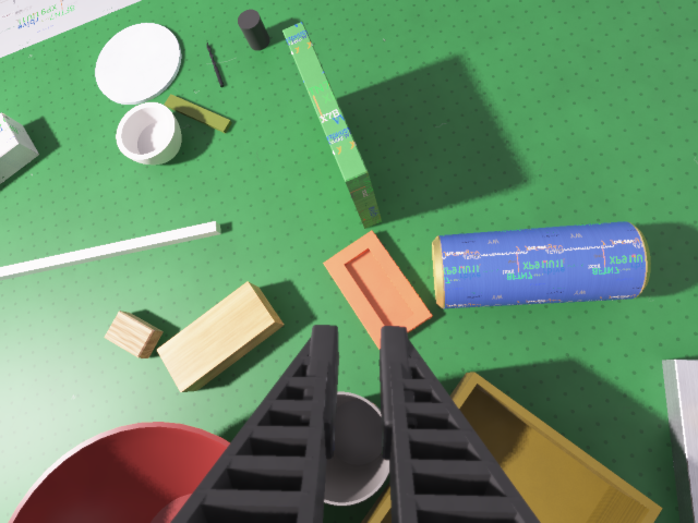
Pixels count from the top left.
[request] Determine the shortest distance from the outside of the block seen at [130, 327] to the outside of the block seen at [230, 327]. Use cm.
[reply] about 1.6 cm
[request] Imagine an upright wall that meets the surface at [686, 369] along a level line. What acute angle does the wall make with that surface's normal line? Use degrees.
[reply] about 0°
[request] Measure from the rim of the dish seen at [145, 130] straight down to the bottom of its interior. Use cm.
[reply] about 1.8 cm
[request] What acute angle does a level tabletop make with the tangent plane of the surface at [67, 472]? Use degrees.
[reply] about 66°
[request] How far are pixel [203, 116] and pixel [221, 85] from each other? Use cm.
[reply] about 3.5 cm
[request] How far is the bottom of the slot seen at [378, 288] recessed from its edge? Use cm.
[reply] about 0.5 cm
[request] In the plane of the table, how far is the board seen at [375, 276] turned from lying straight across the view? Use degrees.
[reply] about 57°
